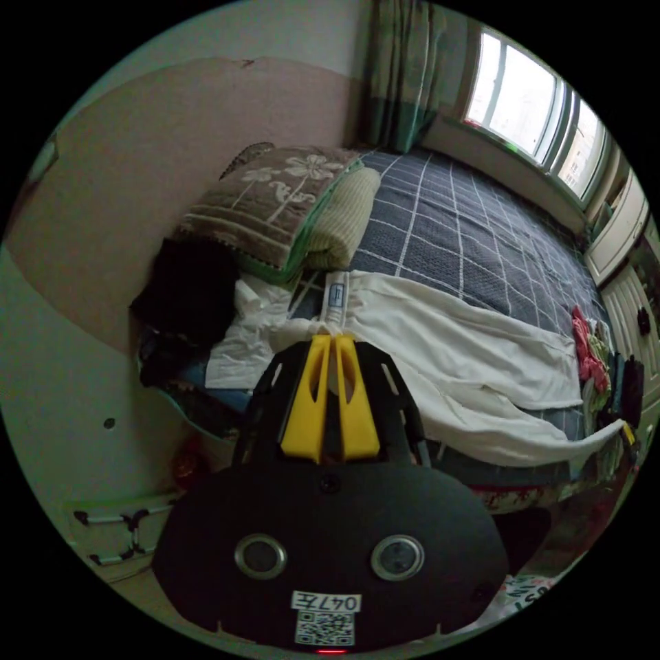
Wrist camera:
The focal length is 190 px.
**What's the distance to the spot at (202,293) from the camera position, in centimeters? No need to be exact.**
Somewhere near 33 cm.

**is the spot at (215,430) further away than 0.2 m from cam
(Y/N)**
Y

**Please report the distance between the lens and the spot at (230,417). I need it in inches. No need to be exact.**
I'd estimate 13 in.

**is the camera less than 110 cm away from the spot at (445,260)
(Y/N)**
Y

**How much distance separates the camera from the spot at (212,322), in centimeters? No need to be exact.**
34 cm or so.

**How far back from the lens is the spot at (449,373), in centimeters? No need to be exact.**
I'd say 35 cm.

